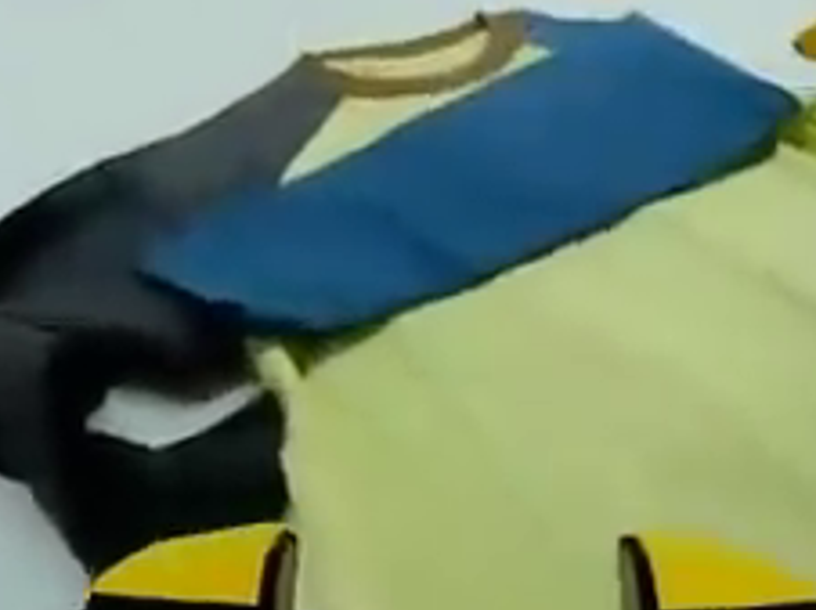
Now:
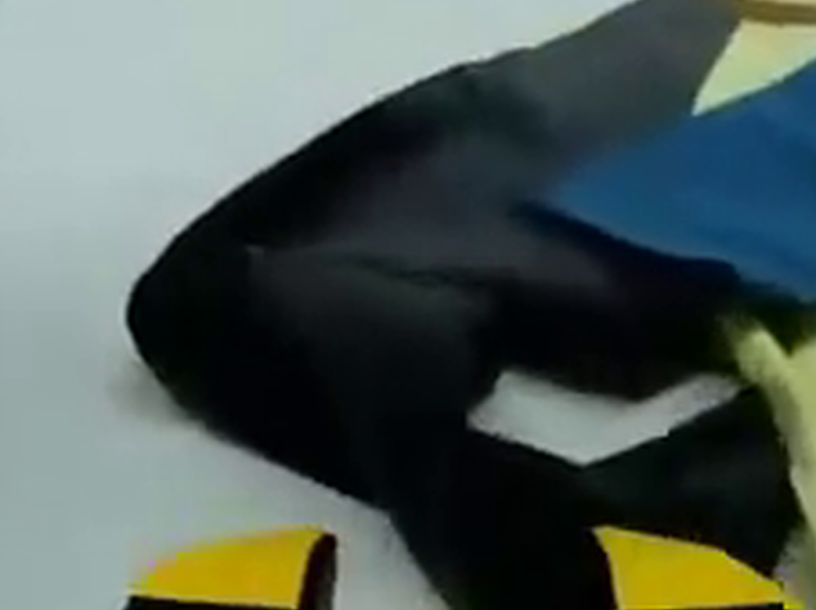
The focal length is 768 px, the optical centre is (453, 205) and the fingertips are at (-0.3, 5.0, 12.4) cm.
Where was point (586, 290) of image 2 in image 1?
[166, 328]
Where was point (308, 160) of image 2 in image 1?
out of view
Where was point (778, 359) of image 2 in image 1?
[286, 370]
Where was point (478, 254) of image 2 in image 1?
[97, 307]
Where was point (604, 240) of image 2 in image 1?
[176, 291]
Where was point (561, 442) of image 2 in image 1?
[149, 436]
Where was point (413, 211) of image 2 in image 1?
[61, 275]
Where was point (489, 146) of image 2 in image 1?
[118, 222]
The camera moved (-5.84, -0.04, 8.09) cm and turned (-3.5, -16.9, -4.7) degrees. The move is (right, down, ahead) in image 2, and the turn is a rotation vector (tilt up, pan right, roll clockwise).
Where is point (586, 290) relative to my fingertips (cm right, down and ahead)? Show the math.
Same point in image 1: (166, 328)
Lens distortion: too large to triangulate
Depth by eye ≈ 18.6 cm
Right of the camera = (x - centre x) * depth / focal length = (586 - 453) * 18.6 / 768 = 3.2 cm
Down from the camera = (y - centre y) * depth / focal length = (290 - 205) * 18.6 / 768 = 2.1 cm
Offset = (right, down, depth) - fingertips = (3.2, 2.1, 18.6) - (-0.3, 5.0, 12.4) = (3.5, -2.9, 6.2) cm
Would closing now pinch that exact spot? no
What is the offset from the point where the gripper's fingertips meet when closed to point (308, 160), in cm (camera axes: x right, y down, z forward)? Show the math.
Same point in image 1: out of view, so can't triangulate
Depth by eye ≈ 22.9 cm
Right of the camera = (x - centre x) * depth / focal length = (308 - 453) * 22.9 / 768 = -4.3 cm
Down from the camera = (y - centre y) * depth / focal length = (160 - 205) * 22.9 / 768 = -1.3 cm
Offset = (right, down, depth) - fingertips = (-4.3, -1.3, 22.9) - (-0.3, 5.0, 12.4) = (-4.0, -6.3, 10.5) cm
Would closing now pinch that exact spot? no
